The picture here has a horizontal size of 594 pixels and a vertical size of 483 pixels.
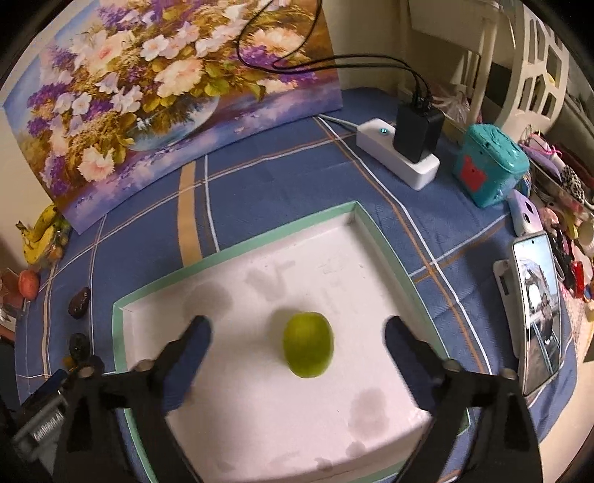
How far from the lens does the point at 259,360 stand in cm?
18.2

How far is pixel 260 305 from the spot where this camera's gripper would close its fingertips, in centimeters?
8.4

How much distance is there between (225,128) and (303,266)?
26.3 cm

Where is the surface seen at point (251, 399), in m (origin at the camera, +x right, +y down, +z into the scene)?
(-0.038, 0.125, 0.166)

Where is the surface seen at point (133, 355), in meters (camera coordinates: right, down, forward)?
(-0.185, 0.115, 0.193)

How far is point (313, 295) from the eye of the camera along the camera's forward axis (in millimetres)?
203

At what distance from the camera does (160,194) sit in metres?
0.307

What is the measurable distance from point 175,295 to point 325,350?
0.170m

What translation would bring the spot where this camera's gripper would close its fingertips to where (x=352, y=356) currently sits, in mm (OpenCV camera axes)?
(46, 48, 43)

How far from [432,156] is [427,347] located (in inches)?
9.84

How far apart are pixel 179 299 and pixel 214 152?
0.808ft

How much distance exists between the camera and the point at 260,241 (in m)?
0.210

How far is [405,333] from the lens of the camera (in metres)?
0.088

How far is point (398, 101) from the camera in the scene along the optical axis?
0.349 m

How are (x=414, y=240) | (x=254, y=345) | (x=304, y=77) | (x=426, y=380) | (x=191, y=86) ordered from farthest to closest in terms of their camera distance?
(x=304, y=77), (x=191, y=86), (x=414, y=240), (x=254, y=345), (x=426, y=380)

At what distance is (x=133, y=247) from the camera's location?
26.4cm

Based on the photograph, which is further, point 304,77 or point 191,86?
point 304,77

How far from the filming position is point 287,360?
0.503ft

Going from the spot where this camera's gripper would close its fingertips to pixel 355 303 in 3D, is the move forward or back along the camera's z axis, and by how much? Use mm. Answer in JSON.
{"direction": "forward", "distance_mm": 64}

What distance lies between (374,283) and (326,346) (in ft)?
0.263

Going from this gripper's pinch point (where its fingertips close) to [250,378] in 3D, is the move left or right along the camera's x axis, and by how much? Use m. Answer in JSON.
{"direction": "left", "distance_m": 0.041}

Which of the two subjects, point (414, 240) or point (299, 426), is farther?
point (414, 240)

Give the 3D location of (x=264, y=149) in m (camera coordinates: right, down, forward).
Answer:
(-0.047, -0.157, 0.310)

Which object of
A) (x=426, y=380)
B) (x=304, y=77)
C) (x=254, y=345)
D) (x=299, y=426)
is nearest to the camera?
(x=426, y=380)

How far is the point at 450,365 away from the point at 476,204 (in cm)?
25.1

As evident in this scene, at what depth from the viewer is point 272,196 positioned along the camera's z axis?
26.0cm

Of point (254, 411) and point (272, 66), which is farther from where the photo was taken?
point (272, 66)
